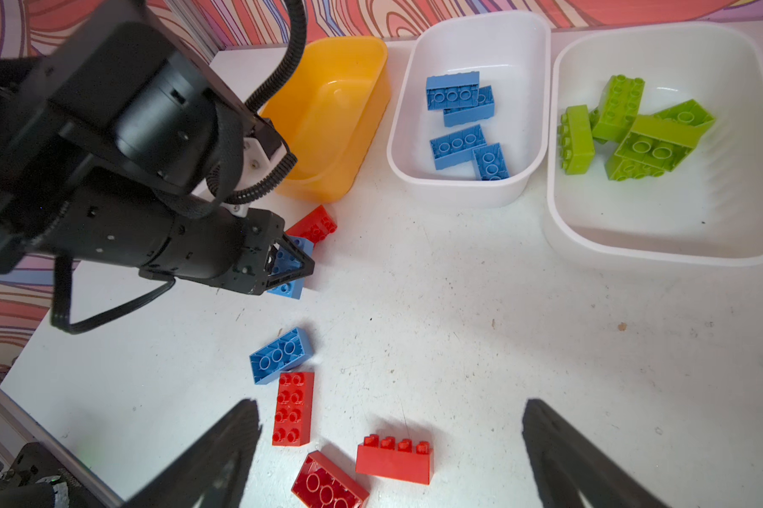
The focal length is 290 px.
> Scanning this photo from bottom to top, which of the red lego located at (x=407, y=464) or the blue studded plastic brick located at (x=452, y=149) do you reach last?
the blue studded plastic brick
> Would pushing the blue studded plastic brick located at (x=452, y=149) toward the gripper mean moving it leftward in the camera's view?
yes
